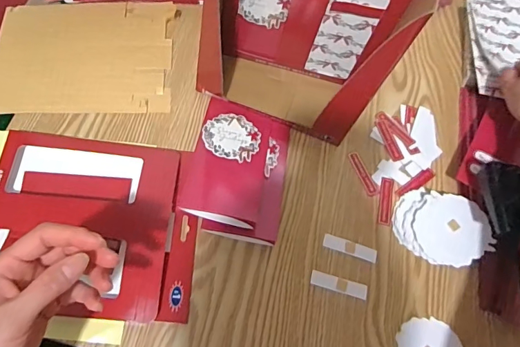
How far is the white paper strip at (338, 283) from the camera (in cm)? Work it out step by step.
Opposite edges: (310, 277), (367, 293)
Real size ≈ 6.3 cm
Size in the image = √((367 − 310)² + (293 − 277)²) = 59 px
Focal length ≈ 420 px
Depth = focal length × real size / size in the image = 420 × 6.3 / 59 = 44.8 cm
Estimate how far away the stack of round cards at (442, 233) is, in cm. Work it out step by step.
Opposite edges: (391, 228), (490, 228)
Real size ≈ 11.0 cm
Size in the image = 490 − 391 = 99 px
Depth = focal length × real size / size in the image = 420 × 11.0 / 99 = 46.7 cm
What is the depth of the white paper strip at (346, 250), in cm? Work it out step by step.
Opposite edges: (323, 239), (376, 257)
Real size ≈ 6.3 cm
Size in the image = √((376 − 323)² + (257 − 239)²) = 56 px
Depth = focal length × real size / size in the image = 420 × 6.3 / 56 = 47.2 cm
